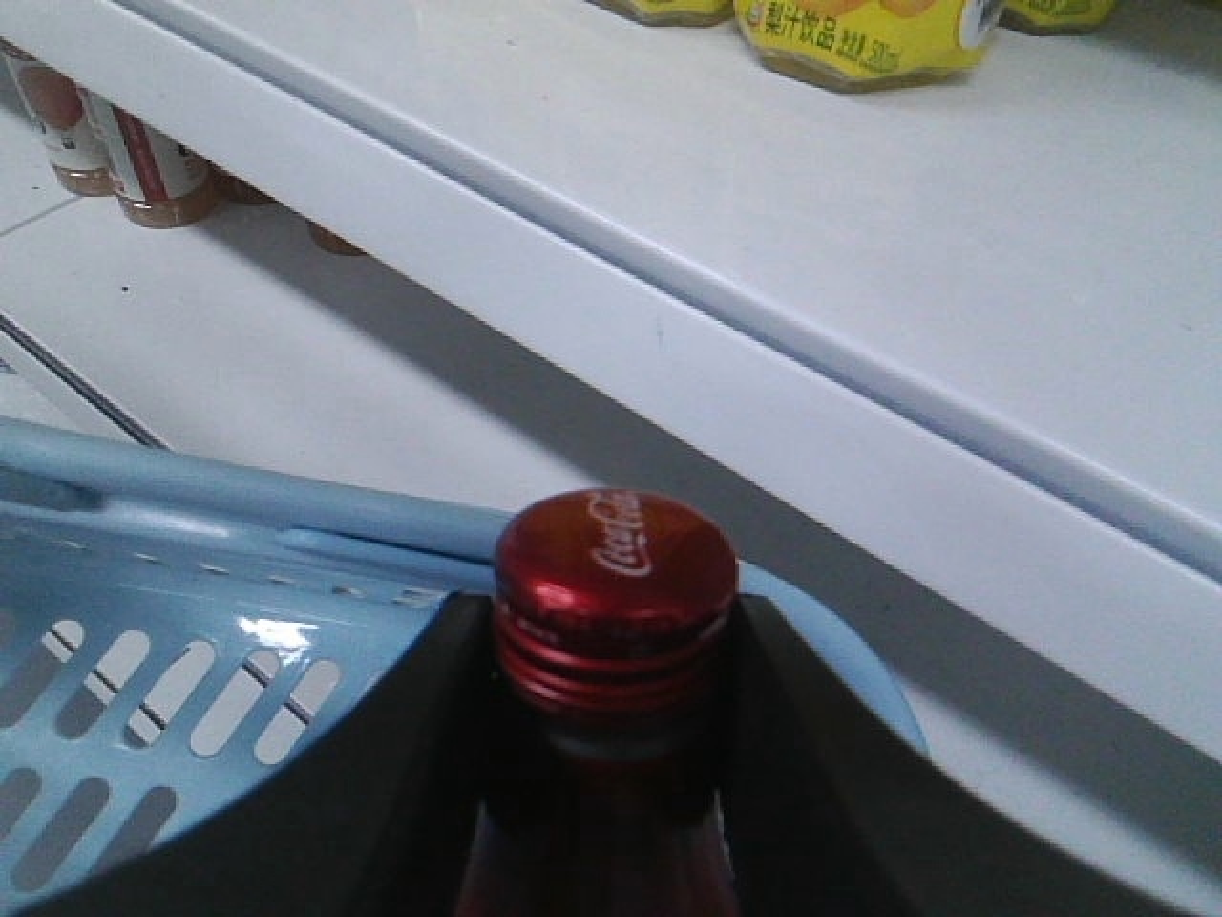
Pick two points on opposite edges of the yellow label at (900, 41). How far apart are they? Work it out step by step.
Actual span ≈ 6.4 cm
Opposite edges: (751, 41), (986, 41)
Apparent span = 986 - 751 = 235 px
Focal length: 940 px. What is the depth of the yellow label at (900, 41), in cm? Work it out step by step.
Distance from the camera = focal length × actual span / apparent span = 940 × 6.4 / 235 = 25.6 cm
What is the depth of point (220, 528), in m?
0.197
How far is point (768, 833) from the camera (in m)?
0.069
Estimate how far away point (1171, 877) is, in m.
0.423
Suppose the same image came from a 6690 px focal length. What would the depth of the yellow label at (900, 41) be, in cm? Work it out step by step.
Distance from the camera = focal length × actual span / apparent span = 6690 × 6.4 / 235 = 182.2 cm
